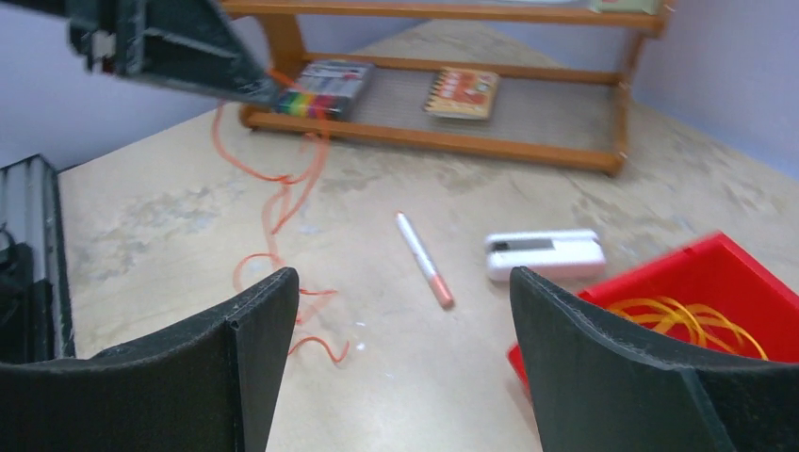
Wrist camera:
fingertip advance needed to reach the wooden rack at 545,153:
11 inches
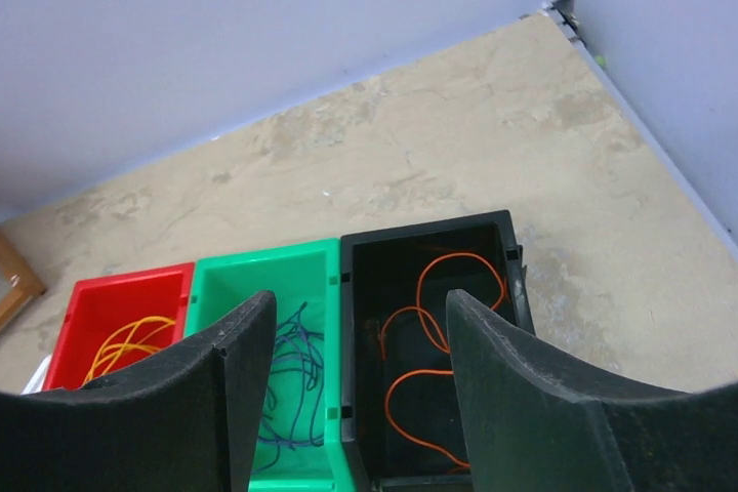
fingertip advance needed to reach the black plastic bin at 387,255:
5 inches
